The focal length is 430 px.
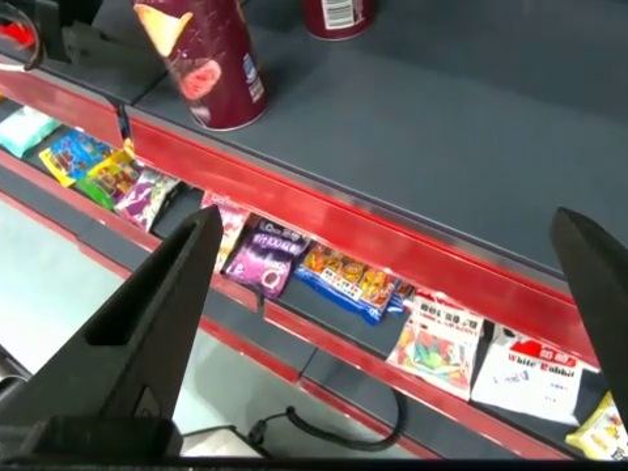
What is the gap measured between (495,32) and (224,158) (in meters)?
0.259

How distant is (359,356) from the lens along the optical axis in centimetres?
66.0

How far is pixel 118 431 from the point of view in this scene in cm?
6.7

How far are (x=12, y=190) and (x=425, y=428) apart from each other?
5.021 feet

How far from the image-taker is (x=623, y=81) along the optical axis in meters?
0.313

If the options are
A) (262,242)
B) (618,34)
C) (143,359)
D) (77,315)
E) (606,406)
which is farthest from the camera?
(77,315)

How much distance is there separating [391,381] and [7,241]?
1.475m

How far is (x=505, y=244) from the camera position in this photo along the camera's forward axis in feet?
0.836

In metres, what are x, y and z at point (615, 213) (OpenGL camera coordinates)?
(0.186, 0.013, -0.253)

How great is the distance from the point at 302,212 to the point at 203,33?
13.3 centimetres

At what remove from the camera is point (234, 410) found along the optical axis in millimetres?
1133

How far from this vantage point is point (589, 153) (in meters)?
0.281

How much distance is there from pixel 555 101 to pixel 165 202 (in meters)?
0.730

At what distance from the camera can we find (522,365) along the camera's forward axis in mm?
569

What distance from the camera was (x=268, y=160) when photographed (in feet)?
1.065

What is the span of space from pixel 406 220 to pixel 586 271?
0.179 m

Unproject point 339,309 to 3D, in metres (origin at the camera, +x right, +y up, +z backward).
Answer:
(0.041, -0.119, -0.690)

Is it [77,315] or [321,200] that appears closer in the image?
[321,200]

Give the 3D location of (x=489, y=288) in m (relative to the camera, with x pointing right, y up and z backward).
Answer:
(0.109, -0.033, -0.261)

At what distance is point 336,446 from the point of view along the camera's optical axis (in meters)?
1.013

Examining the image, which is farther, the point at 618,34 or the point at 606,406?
the point at 606,406

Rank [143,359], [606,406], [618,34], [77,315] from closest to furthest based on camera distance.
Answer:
[143,359] < [618,34] < [606,406] < [77,315]
